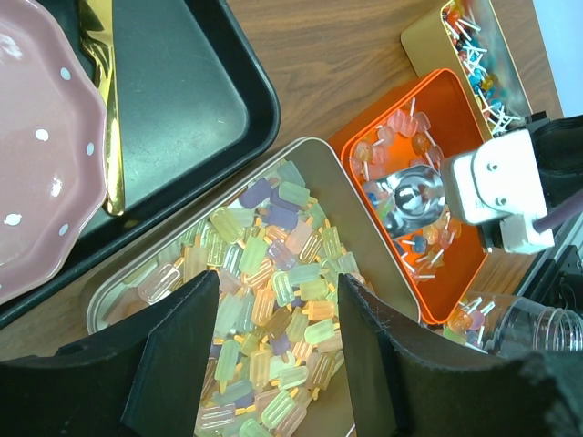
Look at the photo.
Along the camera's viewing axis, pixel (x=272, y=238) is 27.8 centimeters out.
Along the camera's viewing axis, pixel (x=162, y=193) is 23.5 centimeters out.
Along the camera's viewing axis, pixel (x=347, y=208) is 28.4 centimeters out.
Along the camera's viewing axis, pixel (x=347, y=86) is 34.2 centimeters out.
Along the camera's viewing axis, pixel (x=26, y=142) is 18.9 centimeters out.
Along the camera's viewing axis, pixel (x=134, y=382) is 6.8 centimeters out.
